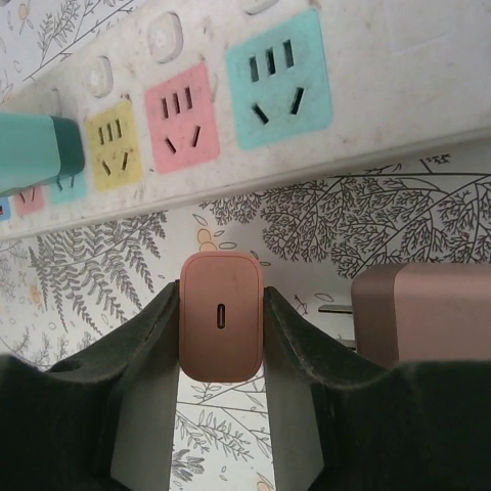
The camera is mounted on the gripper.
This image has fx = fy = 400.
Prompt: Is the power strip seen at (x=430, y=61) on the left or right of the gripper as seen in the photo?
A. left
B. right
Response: B

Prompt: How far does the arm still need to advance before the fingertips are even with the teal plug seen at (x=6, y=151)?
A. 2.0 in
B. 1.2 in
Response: A

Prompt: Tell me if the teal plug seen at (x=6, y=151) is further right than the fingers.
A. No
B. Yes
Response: A

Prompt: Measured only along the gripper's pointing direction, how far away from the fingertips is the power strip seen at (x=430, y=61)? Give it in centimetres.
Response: 1.5 cm

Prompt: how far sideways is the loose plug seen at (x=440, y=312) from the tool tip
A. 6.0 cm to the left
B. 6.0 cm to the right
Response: B

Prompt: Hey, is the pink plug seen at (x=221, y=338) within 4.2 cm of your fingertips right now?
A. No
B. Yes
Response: B

